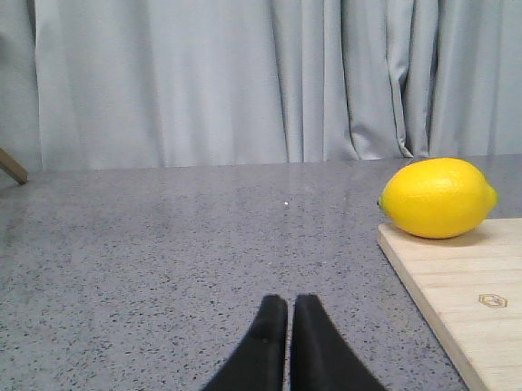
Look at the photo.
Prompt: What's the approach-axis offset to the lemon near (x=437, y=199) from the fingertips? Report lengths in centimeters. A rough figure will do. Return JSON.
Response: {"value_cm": 23}

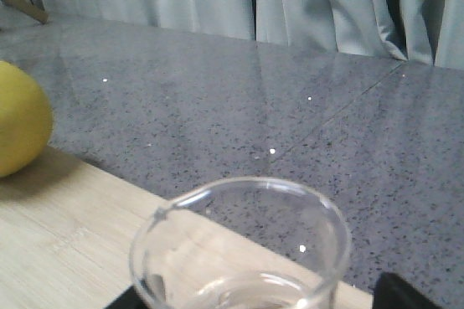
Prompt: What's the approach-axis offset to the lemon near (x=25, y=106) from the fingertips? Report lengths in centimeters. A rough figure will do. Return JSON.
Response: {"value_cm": 11}

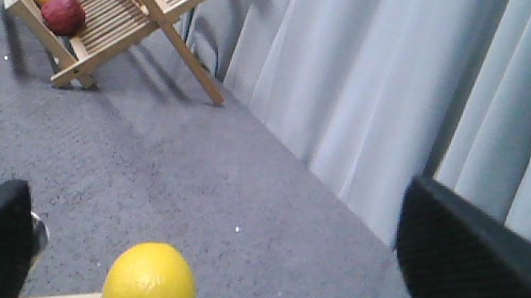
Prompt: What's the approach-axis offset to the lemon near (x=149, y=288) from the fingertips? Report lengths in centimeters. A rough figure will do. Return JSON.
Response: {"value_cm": 17}

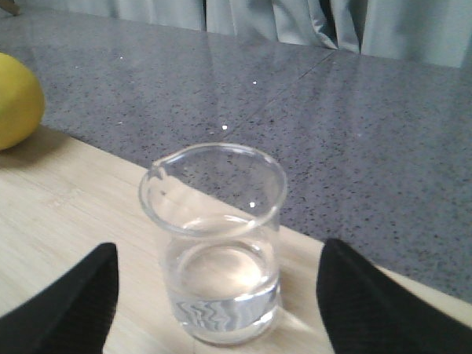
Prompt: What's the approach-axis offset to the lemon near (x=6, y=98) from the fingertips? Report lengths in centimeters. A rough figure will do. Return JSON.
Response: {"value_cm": 13}

